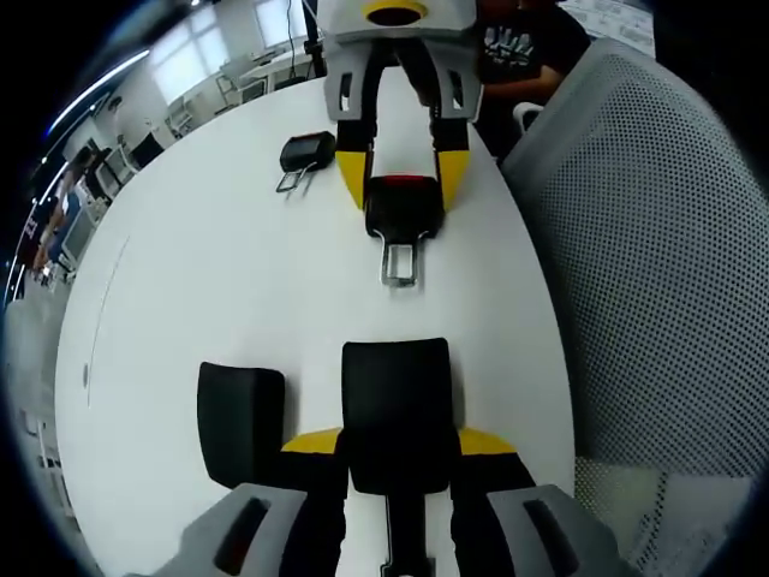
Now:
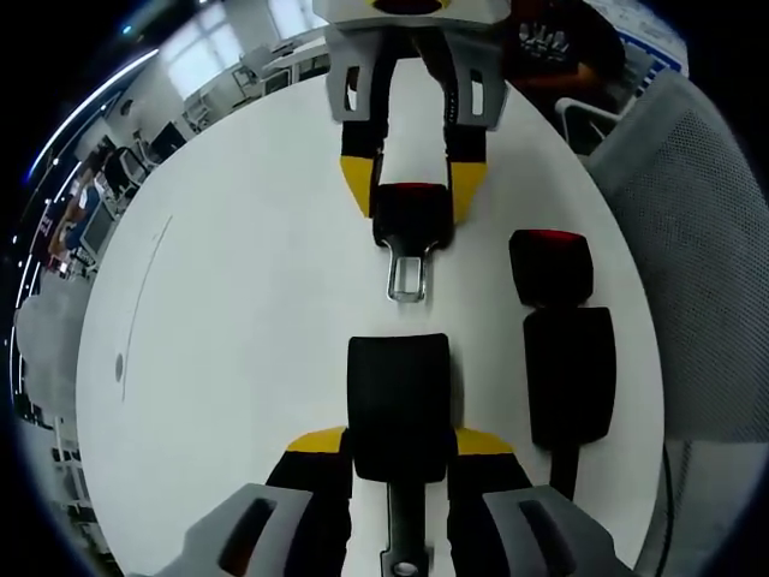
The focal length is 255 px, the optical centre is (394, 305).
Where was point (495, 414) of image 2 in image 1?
hidden
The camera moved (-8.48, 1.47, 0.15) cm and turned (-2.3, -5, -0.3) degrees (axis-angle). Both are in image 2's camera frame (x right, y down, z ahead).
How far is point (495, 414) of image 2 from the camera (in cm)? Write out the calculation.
Match in image 1: hidden, so can't triangulate
Estimated depth: about 12.7 cm
